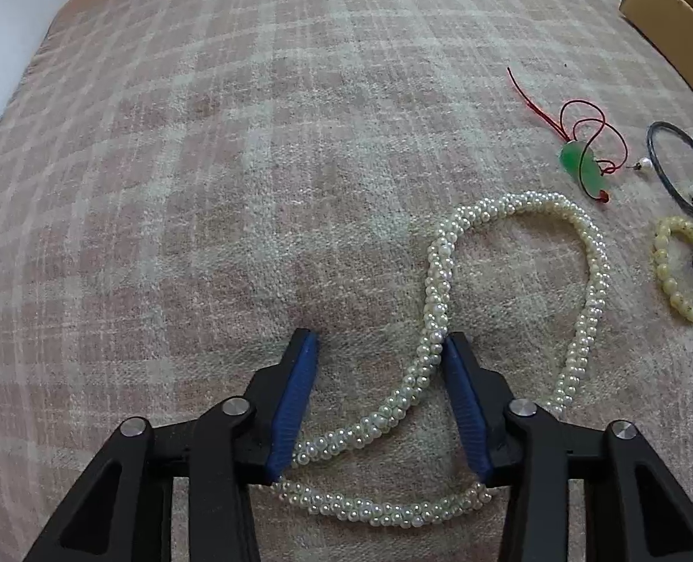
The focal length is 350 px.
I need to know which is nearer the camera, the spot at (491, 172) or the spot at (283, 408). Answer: spot at (283, 408)
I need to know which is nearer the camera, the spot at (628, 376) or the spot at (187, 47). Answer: spot at (628, 376)
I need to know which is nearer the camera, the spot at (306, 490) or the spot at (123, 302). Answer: spot at (306, 490)
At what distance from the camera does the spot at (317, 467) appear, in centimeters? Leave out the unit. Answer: 10.7
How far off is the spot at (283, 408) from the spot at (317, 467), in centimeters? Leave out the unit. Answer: 4.1
